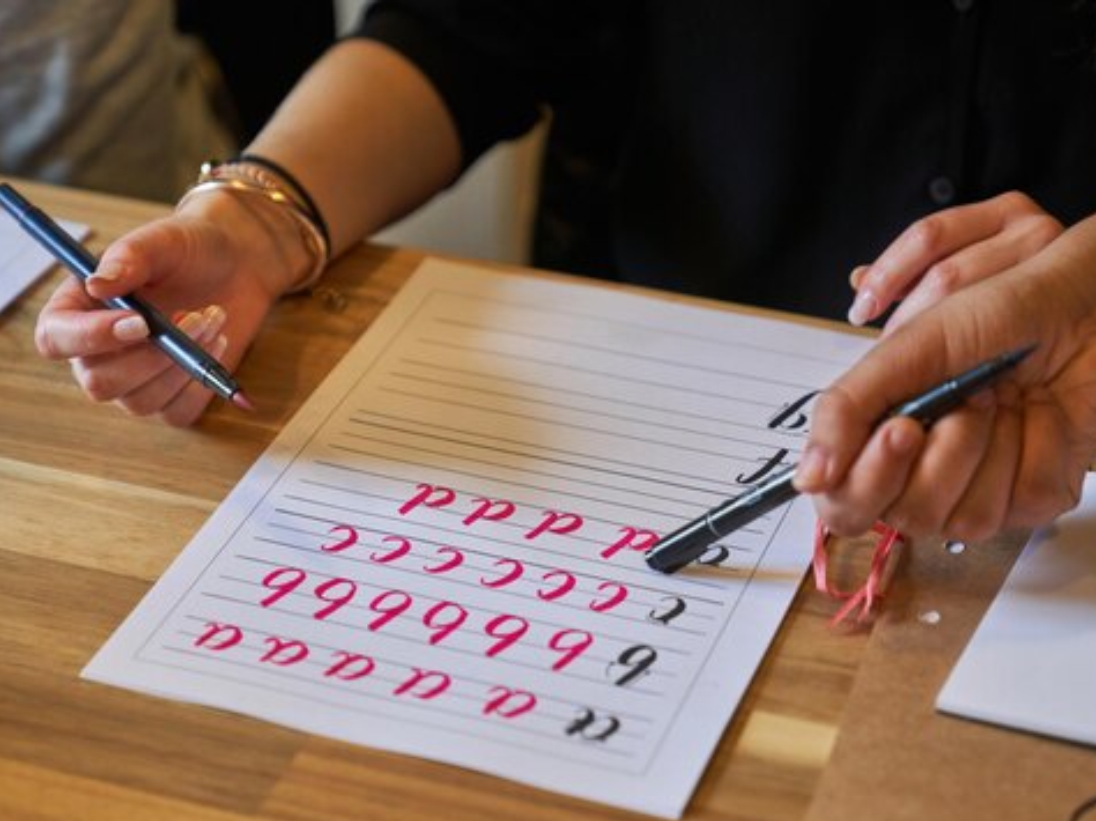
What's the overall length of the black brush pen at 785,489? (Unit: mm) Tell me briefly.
Around 160 mm, longest side.

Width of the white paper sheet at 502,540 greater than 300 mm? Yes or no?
No.

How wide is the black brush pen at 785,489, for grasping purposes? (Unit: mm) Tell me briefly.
Close to 12 mm.

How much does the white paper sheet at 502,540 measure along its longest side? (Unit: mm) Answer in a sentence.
It's about 309 mm long.

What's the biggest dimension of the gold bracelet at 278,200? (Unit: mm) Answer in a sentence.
It's 66 mm long.

